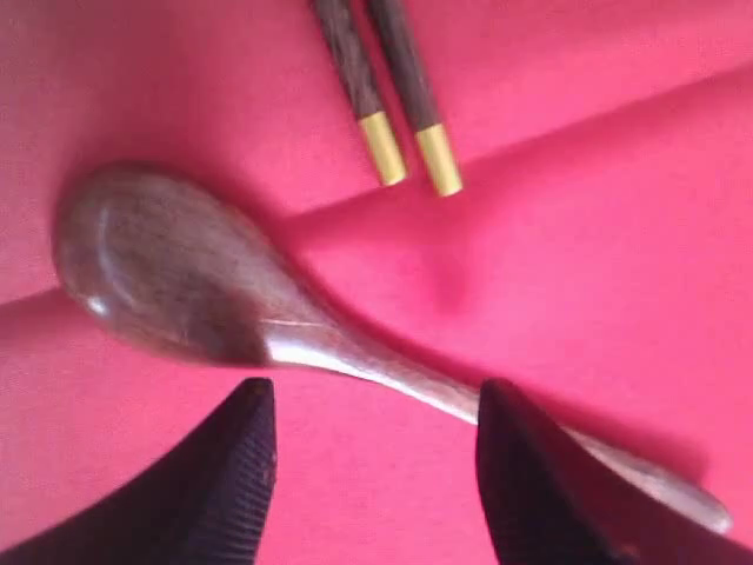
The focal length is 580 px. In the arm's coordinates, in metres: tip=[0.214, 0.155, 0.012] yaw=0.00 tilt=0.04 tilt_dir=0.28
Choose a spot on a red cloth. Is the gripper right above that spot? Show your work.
Red cloth: at (584, 276)
Where the gripper would land: (376, 375)
Gap right in the picture ≈ 0.050 m
Gap up in the picture ≈ 0.022 m
Picture right, in the arm's axes = (cos(yaw), sin(yaw)) = (cos(0.00), sin(0.00)) = (1.000, 0.000)
Picture up, in the arm's axes = (-sin(yaw), cos(yaw)) = (0.000, 1.000)
Move = gap right × picture right + gap up × picture up = 0.050 × (1.000, 0.000) + 0.022 × (0.000, 1.000) = (0.050, 0.022) m
New position = tip + move = (0.214, 0.155) + (0.050, 0.022) = (0.264, 0.177) m
Distance to move = √(0.050² + 0.022²) = 0.055 m
Lined up (within 0.02 m)? 0.055 ≥ 0.02, so no
